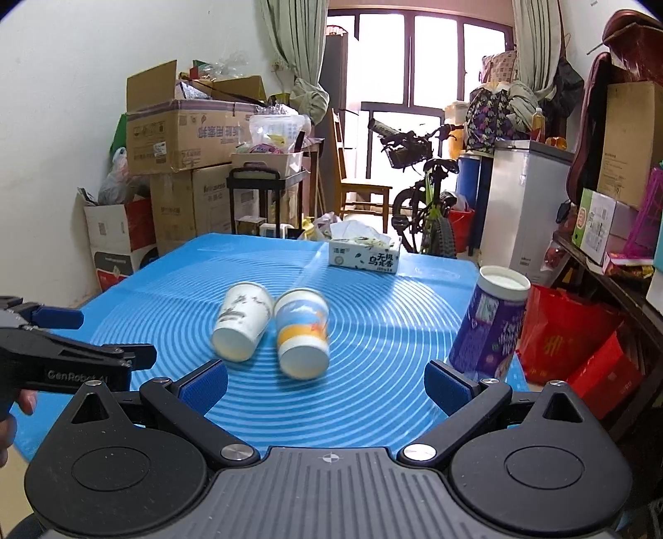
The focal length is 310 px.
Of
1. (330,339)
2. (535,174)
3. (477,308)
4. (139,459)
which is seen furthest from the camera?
(535,174)

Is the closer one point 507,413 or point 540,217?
point 507,413

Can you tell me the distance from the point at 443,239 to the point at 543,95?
1.524 meters

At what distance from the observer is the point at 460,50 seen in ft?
7.231

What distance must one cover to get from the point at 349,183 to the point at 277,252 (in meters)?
1.531

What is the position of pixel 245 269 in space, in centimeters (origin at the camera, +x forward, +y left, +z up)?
(58.0, 15.8, 4.3)

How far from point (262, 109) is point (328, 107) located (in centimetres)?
85.6

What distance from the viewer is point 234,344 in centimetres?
32.4

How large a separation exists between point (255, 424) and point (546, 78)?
2.234 m

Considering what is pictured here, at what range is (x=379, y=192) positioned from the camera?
193.5cm

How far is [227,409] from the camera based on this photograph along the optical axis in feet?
0.902

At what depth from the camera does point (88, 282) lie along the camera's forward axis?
1.161 meters

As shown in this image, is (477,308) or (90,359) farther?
(477,308)

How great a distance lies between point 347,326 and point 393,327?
0.062m

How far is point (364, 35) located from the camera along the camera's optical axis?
7.658 feet

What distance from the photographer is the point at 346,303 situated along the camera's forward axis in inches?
18.72

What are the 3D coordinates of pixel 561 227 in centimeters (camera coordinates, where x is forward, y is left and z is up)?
(102.8, -99.4, 27.2)

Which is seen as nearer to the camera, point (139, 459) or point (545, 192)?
point (139, 459)

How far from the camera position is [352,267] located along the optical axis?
0.592 metres

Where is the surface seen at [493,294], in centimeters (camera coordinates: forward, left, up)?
(26.1, -15.4, -0.2)

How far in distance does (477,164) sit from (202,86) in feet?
5.671

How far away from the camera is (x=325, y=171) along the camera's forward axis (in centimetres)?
203.3

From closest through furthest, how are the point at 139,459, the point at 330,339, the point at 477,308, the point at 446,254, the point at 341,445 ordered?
the point at 139,459 < the point at 341,445 < the point at 477,308 < the point at 330,339 < the point at 446,254
